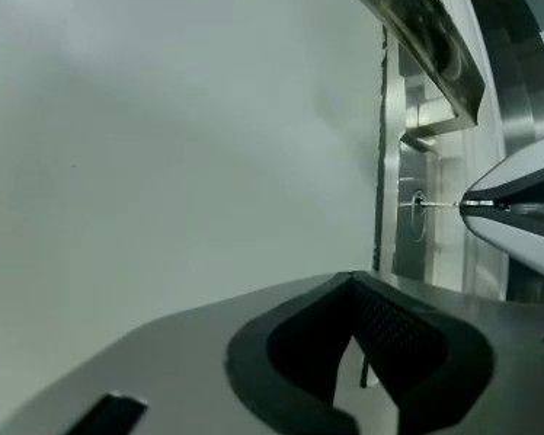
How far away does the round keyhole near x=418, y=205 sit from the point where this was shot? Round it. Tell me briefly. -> Somewhere near 0.13 m.
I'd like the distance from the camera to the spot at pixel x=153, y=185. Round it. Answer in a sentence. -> It's 0.08 m away.
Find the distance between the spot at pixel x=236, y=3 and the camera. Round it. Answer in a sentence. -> It's about 0.08 m away.
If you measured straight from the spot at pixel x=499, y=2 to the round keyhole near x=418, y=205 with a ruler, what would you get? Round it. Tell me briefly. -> 0.82 m or so.
